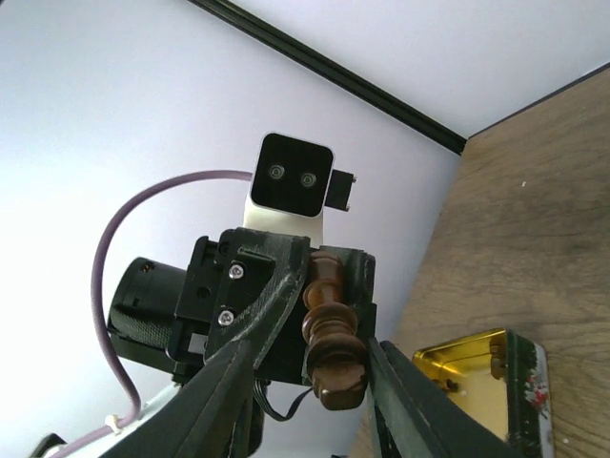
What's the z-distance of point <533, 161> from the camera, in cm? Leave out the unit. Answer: 57.8
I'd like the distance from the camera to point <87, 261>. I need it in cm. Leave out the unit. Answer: 68.4
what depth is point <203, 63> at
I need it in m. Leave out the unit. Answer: 0.767
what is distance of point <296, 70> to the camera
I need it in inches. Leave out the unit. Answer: 32.0
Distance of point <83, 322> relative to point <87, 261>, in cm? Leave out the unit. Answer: 10.9
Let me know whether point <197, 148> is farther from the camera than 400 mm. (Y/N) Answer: Y.
